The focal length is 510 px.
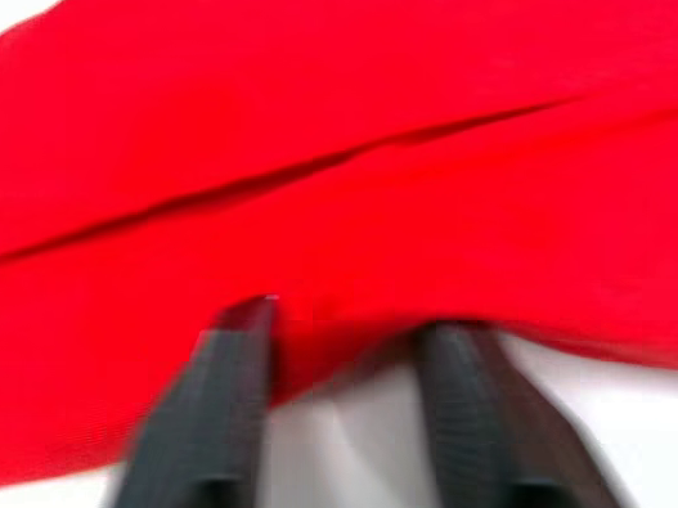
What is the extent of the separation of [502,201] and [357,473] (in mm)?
56

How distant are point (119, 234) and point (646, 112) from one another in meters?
0.116

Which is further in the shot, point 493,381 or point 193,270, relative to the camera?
point 193,270

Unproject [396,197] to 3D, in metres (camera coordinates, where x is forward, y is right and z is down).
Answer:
(0.100, 0.011, -0.011)

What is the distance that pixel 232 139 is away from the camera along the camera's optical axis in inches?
4.53

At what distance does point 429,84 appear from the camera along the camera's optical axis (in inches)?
4.15

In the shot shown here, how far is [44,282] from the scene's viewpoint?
4.88 inches

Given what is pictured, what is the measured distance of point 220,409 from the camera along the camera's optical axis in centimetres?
6.4

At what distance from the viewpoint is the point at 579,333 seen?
79mm

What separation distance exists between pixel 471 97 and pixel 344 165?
2.9 cm

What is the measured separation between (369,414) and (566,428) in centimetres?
3.9

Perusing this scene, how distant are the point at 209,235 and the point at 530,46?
78 mm

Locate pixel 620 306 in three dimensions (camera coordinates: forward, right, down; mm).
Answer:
(80, 44, 8)

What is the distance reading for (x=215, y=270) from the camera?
107 mm

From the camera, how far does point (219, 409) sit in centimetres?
6.4

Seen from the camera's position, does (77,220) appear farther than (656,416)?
Yes

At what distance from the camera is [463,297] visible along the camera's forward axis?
3.16 inches

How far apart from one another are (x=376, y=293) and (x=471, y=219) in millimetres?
23

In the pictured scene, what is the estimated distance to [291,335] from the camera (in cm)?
8.9

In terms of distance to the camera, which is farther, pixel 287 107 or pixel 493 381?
pixel 287 107

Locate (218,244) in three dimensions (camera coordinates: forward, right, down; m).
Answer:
(0.110, -0.027, -0.002)
